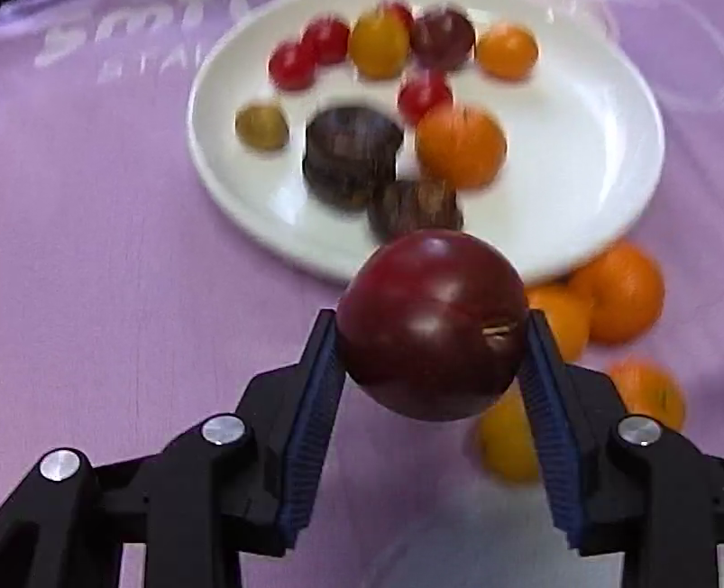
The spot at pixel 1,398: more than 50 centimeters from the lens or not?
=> nope
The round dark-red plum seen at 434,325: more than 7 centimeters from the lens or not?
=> yep
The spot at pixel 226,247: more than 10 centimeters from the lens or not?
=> yep
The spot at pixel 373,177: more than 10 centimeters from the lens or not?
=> yep
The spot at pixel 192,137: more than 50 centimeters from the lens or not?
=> nope
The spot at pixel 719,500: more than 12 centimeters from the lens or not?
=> nope
